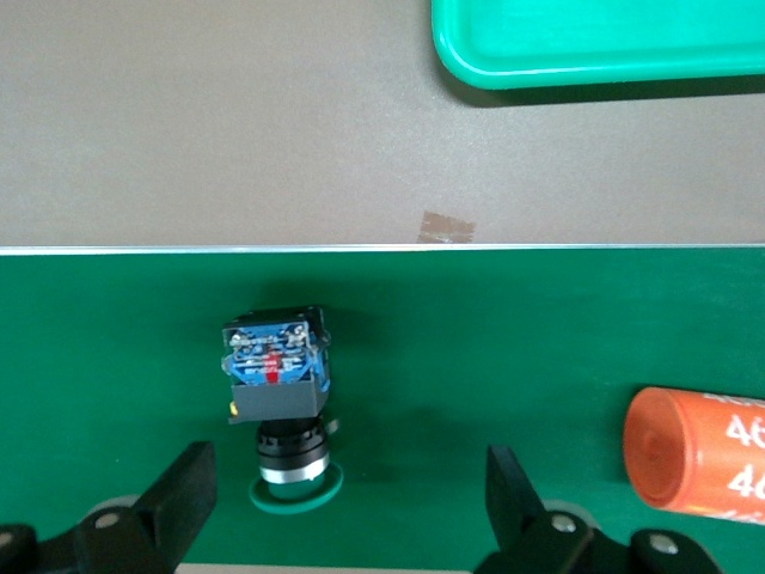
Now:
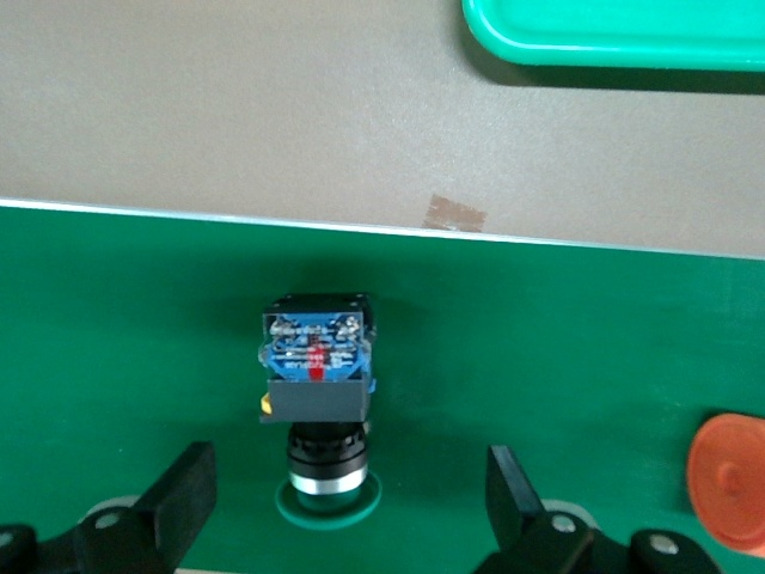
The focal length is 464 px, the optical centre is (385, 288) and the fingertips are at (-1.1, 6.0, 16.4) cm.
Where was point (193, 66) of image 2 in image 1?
[201, 115]
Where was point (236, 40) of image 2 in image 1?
[238, 89]
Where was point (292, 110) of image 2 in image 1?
[292, 147]
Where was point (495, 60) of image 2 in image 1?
[469, 87]
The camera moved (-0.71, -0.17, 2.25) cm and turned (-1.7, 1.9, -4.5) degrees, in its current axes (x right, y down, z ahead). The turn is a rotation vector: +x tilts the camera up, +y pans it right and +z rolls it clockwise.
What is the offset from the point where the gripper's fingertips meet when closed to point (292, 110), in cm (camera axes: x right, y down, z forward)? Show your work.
Same point in image 1: (292, 147)
Lens distortion: small
With the camera's turn undone = (292, 147) rotated by (1.7, -1.9, 4.5) degrees = (287, 123)
Shift in y = 123 - 110 = 13 px
Pixels from centre = 123 - 288 = -165 px
Depth = (focal length * move down - pixels from centre * move ahead) / shift = (464 * (-0.17) - (-165) * 2.25) / 13 = (-78.88 - (-371.25)) / 13 = 292.37 / 13 = 22.5 cm
Right of the camera = (x - centre x) * depth / focal length = (292 - 385) * 22.5 / 464 = -4.5 cm
Down from the camera = (y - centre y) * depth / focal length = (110 - 288) * 22.5 / 464 = -8.6 cm
From the fingertips = (right, down, depth) - fingertips = (-4.5, -8.6, 22.5) - (-1.1, 6.0, 16.4) = (-3.4, -14.6, 6.1) cm
Between the fingers? no
